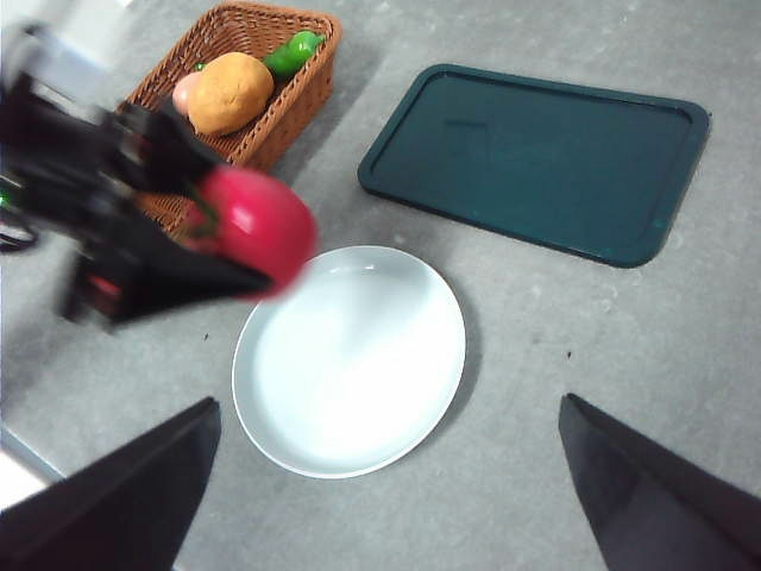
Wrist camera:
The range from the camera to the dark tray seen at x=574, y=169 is 44 centimetres.
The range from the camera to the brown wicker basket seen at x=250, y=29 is 60 centimetres.
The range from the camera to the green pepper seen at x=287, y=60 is 54 centimetres.
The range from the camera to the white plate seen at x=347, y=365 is 41 centimetres.
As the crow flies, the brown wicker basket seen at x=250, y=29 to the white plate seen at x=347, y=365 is 41 centimetres.
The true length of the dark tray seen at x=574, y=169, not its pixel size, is 27 centimetres.
